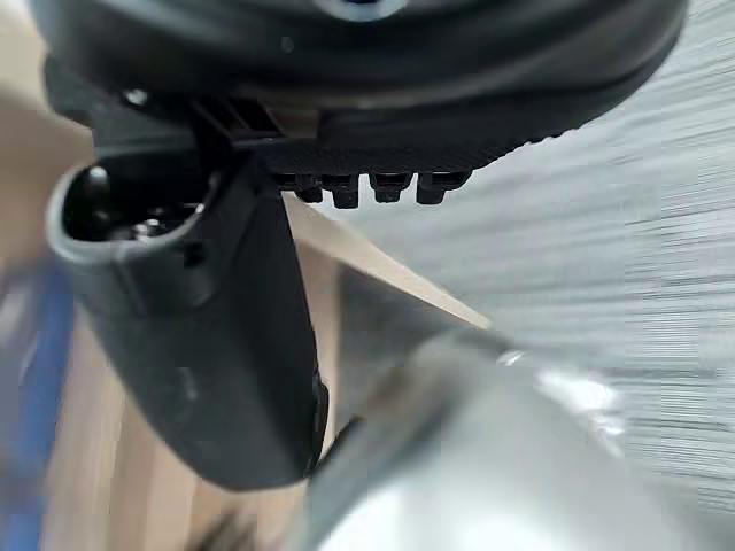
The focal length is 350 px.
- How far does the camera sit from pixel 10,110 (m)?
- The depth is 0.105 meters.
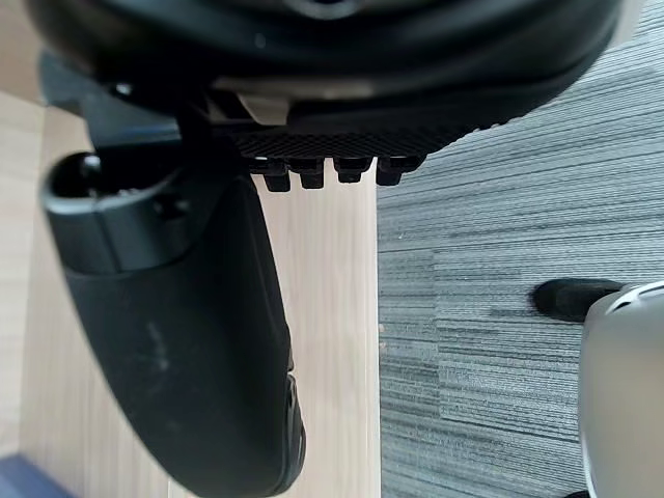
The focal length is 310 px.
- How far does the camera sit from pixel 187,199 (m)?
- The depth is 0.044 meters.
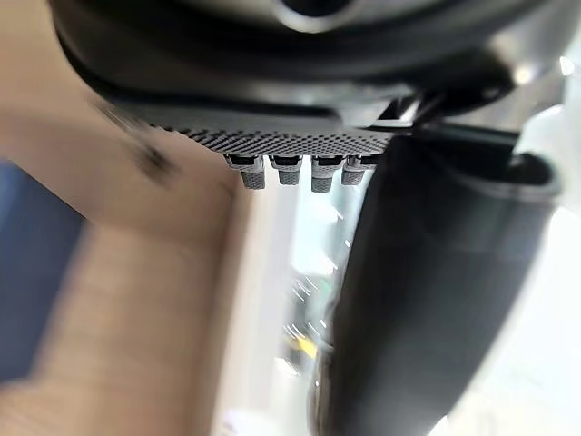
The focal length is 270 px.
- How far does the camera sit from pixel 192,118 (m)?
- The depth is 0.054 meters.
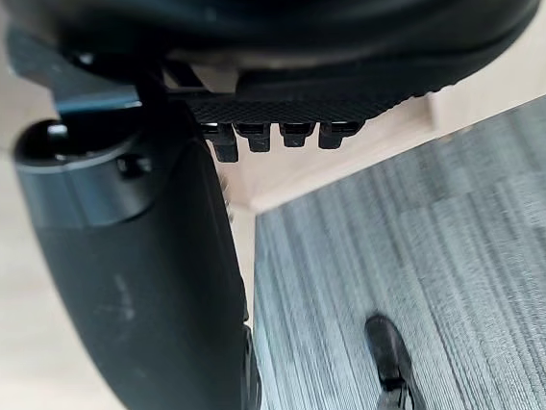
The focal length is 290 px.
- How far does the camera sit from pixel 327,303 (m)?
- The depth is 0.669 meters.
